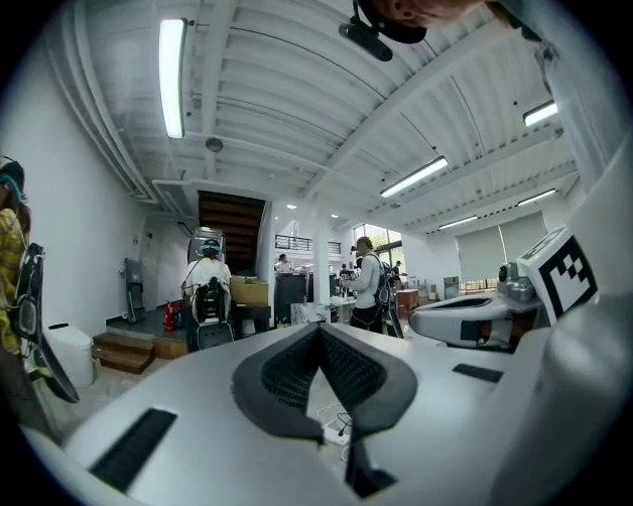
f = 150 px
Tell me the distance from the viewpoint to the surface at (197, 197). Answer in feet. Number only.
7.6
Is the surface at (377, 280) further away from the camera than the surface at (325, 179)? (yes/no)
no
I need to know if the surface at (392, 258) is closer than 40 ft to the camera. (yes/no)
yes
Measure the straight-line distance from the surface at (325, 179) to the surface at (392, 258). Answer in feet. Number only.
12.3
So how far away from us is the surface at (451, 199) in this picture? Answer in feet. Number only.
9.3
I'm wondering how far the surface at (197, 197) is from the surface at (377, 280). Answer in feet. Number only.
10.7
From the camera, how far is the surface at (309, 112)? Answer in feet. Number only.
4.3
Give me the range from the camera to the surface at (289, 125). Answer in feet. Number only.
4.8
